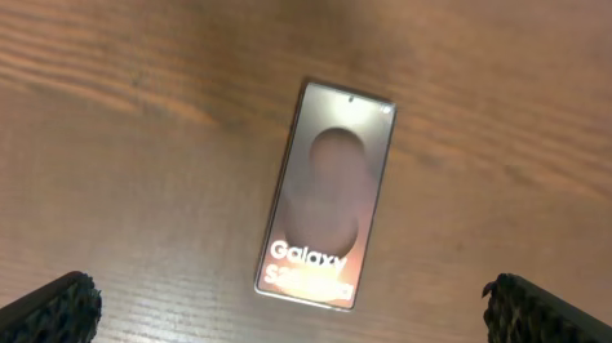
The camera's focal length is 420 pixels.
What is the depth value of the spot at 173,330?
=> 30.5 centimetres
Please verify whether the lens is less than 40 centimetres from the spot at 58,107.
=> yes
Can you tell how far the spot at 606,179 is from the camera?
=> 38.0 centimetres
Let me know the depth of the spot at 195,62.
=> 31.7 centimetres
